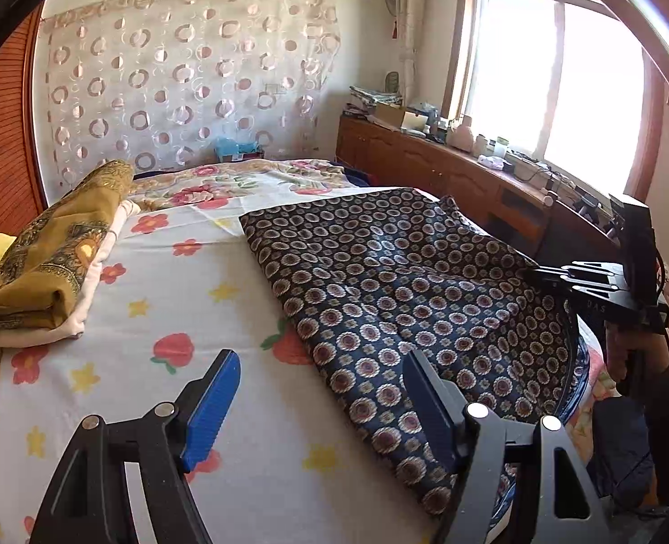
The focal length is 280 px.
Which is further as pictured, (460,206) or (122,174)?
(460,206)

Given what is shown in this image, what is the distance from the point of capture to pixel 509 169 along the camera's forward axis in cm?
125.0

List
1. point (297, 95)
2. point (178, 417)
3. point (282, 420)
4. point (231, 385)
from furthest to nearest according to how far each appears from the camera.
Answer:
point (297, 95), point (282, 420), point (231, 385), point (178, 417)

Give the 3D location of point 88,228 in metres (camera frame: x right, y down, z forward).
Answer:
(-0.240, -0.046, 0.190)

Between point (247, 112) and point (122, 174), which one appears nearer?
point (122, 174)

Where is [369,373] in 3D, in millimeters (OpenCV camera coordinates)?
(22, 62, 163)

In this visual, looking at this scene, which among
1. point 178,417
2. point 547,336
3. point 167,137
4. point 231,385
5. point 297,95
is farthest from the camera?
point 297,95

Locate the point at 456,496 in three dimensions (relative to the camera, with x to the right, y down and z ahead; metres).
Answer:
(0.028, 0.049, 0.042)

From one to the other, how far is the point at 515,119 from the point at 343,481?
6.204ft

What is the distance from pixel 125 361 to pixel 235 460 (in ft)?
0.349

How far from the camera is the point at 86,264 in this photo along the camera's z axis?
0.555 feet

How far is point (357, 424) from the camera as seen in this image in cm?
14.1

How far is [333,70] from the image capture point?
169.2 cm

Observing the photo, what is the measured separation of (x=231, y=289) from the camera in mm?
226

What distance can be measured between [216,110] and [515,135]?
1.912 metres

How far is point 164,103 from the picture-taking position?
1.305 meters

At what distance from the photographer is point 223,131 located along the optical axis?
1.634 meters

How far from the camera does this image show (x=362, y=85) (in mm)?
1861

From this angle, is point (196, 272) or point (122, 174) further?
point (122, 174)

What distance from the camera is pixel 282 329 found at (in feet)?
0.659

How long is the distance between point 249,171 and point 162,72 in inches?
41.76

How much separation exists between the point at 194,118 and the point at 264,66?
1.942ft

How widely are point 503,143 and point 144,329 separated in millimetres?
1740
